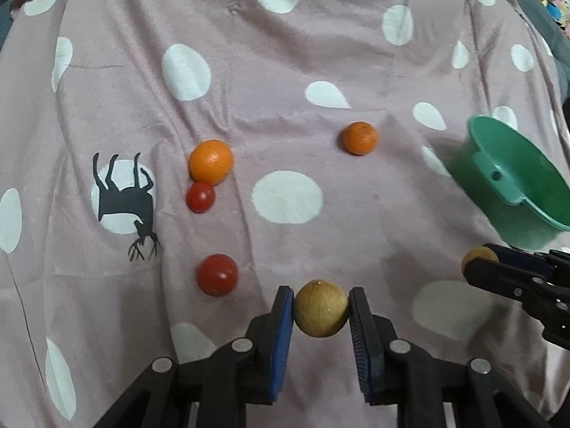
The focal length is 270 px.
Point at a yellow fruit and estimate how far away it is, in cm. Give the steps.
Position in the image: (319, 301)
Opposite edges: (294, 308), (347, 308)
Apparent span = 347 - 294 = 53 px
Physical span ≈ 2.2 cm
Depth = focal length · physical span / apparent span = 270 · 2.2 / 53 = 11.2 cm
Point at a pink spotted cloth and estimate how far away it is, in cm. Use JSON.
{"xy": [162, 47], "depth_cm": 19.5}
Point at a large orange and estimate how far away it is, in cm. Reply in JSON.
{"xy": [210, 163], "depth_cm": 21.8}
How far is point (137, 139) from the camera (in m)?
0.20
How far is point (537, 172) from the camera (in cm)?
31.7
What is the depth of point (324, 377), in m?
0.14
